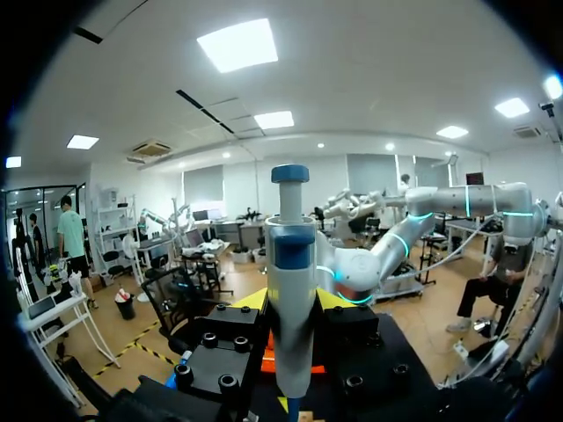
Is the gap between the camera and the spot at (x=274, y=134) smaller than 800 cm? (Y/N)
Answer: Y
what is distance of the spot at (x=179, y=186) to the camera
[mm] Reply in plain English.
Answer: The distance between the lens and the spot at (x=179, y=186) is 5575 mm.
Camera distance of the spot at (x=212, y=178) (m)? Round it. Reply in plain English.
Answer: The spot at (x=212, y=178) appears at a camera distance of 5.37 m.
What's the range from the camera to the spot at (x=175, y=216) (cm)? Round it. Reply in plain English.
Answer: Seen from the camera, the spot at (x=175, y=216) lies at a depth of 262 cm.
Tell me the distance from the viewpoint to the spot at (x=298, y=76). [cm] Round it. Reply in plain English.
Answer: Relative to the camera, the spot at (x=298, y=76) sits at a depth of 163 cm.
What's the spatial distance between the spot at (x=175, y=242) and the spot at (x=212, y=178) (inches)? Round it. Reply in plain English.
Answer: Going straight from the spot at (x=175, y=242) to the spot at (x=212, y=178) covers 135 in.
